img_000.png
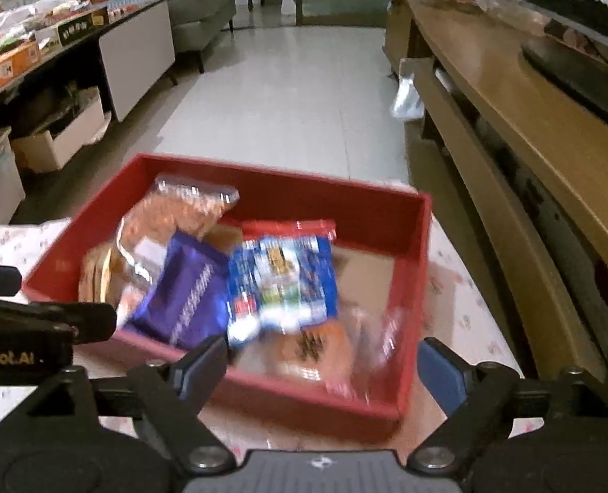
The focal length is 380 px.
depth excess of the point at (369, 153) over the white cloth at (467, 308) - 70.8 centimeters
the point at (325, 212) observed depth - 33.7 centimeters
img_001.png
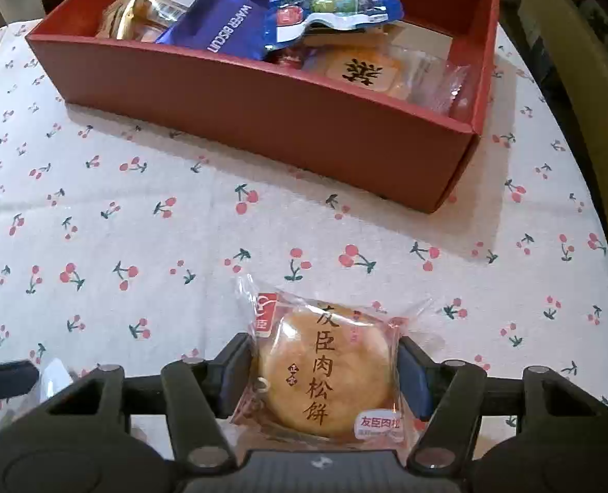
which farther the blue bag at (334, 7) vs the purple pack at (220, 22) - the purple pack
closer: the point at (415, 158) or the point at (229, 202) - the point at (415, 158)
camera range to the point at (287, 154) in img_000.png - 102.1 centimeters
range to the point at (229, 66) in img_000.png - 160.5 centimeters
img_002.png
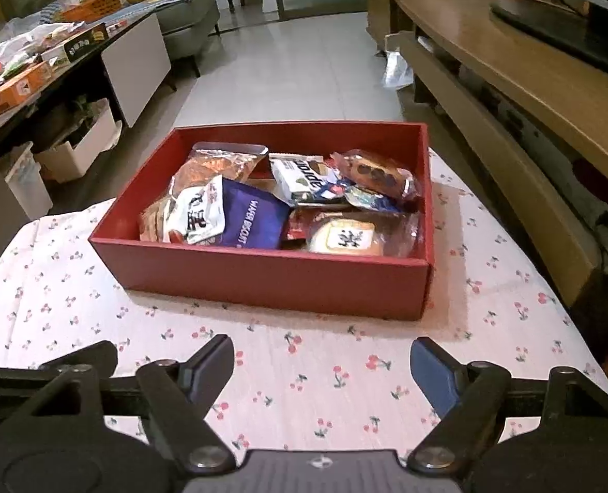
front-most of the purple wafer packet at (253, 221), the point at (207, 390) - the point at (207, 390)
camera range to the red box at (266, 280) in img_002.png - 28.5 centimeters
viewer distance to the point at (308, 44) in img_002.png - 176.1 centimeters
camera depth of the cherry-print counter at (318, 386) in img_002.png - 26.3 centimeters
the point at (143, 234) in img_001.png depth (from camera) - 19.7 centimeters
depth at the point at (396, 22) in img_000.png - 115.6 centimeters
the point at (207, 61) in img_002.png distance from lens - 179.1 centimeters
